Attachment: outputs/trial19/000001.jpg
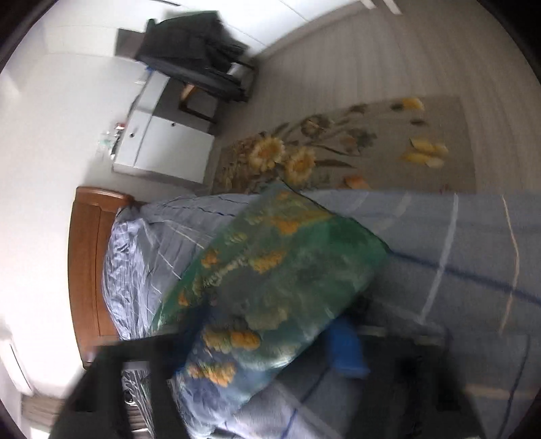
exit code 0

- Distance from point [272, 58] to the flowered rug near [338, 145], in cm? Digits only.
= 114.5
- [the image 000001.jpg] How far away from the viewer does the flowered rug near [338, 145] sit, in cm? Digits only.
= 69.7
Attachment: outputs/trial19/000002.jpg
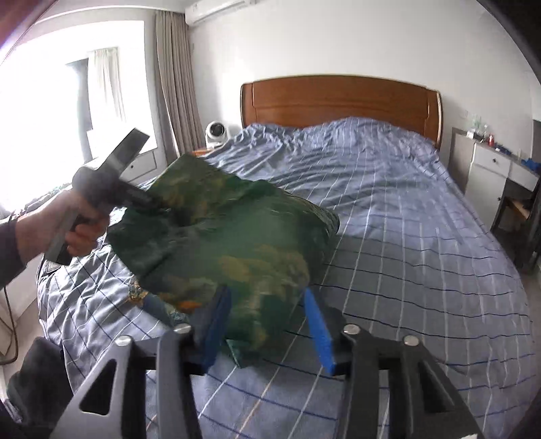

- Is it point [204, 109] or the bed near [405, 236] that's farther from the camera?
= point [204, 109]
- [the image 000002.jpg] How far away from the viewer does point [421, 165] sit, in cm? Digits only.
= 88.9
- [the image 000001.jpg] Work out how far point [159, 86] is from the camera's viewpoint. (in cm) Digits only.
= 116.0
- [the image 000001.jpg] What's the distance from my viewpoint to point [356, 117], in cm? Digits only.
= 64.4
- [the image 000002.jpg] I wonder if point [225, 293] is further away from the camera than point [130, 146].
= no
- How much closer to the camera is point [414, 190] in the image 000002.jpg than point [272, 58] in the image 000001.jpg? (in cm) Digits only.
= 56.4
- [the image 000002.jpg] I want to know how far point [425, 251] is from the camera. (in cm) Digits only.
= 33.2
